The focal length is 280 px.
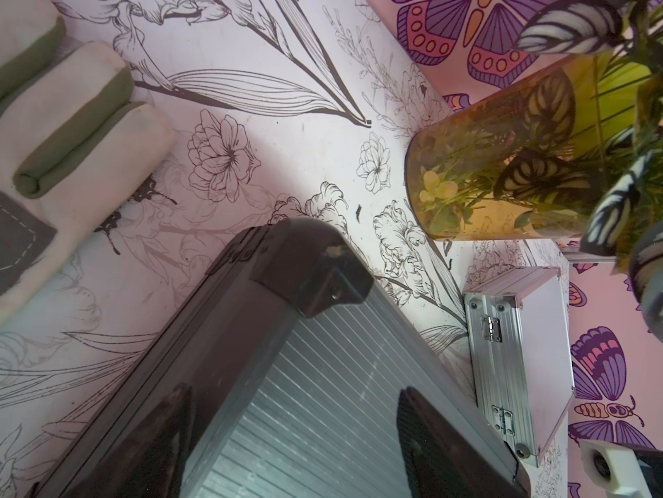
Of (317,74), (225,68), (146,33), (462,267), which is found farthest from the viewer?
(462,267)

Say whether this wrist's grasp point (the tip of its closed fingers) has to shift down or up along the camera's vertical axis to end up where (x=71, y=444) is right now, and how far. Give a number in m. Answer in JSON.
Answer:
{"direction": "down", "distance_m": 0.047}

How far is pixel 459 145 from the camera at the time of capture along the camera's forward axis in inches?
12.27

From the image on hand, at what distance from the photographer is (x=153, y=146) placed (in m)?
0.162

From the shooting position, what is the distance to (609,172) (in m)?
0.231

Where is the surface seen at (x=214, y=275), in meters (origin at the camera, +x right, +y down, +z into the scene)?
(-0.076, 0.016, 0.172)

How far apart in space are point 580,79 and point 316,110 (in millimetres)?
206

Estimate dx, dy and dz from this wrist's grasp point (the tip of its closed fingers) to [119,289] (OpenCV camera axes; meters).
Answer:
(-0.116, -0.026, 0.058)

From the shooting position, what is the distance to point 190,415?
0.300ft

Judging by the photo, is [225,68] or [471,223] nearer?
[225,68]

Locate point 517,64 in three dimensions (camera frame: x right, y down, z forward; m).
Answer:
(0.237, -0.225, 0.389)

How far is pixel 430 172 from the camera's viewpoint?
13.09 inches

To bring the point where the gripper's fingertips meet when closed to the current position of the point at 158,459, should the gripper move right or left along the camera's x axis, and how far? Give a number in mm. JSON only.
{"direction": "left", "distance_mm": 34}

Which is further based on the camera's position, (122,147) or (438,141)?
(438,141)

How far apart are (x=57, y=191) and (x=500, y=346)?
1.579 feet

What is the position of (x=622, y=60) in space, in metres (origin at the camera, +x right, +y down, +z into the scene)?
(0.197, -0.121, 0.215)

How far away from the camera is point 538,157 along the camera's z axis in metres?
0.259

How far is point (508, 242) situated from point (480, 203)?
0.963 feet

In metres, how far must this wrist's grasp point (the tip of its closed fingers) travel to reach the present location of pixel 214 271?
0.114

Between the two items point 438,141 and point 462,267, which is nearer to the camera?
point 438,141

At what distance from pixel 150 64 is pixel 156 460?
211mm

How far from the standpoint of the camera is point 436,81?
419 millimetres

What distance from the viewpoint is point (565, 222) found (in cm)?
26.7

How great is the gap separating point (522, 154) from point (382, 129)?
0.447 ft

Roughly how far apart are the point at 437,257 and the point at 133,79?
36.5 cm

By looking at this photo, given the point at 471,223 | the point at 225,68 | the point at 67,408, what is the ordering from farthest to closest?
the point at 471,223 → the point at 225,68 → the point at 67,408

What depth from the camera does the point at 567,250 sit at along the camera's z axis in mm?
805
